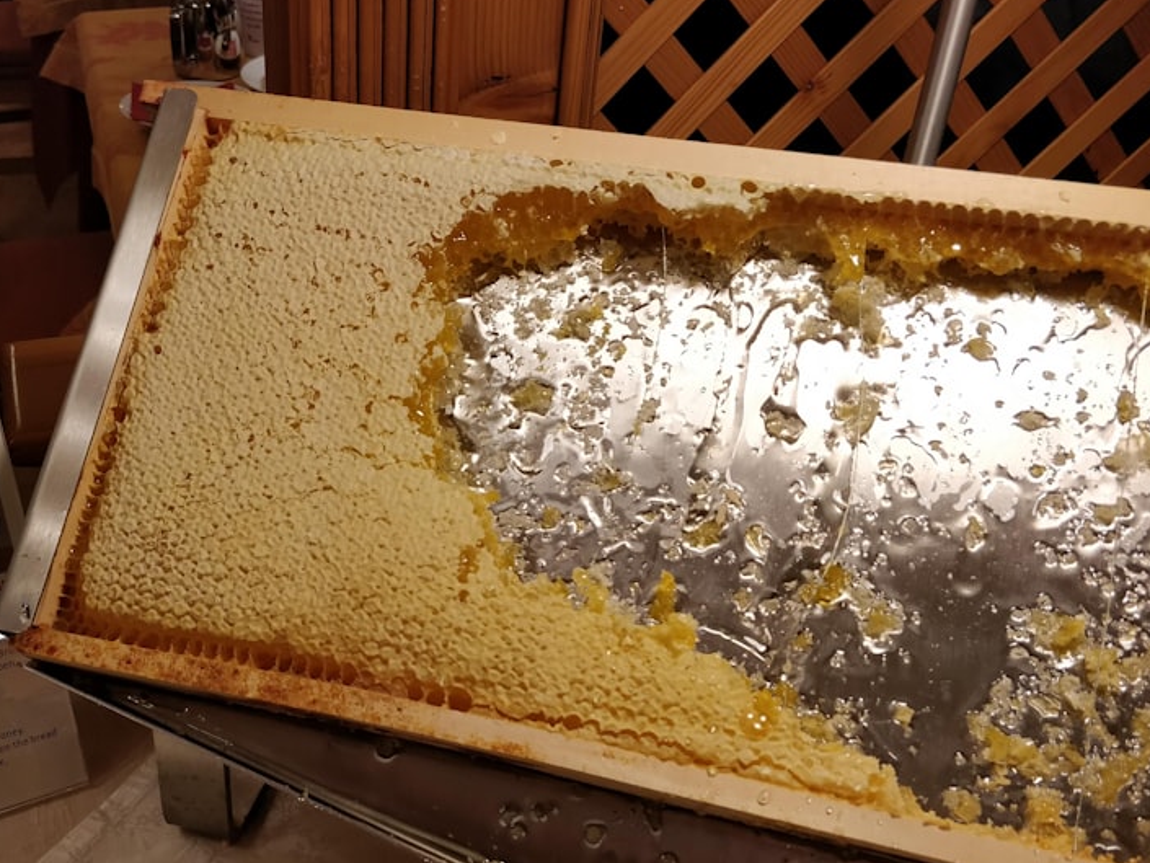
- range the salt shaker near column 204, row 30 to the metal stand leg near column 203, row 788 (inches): 30.3
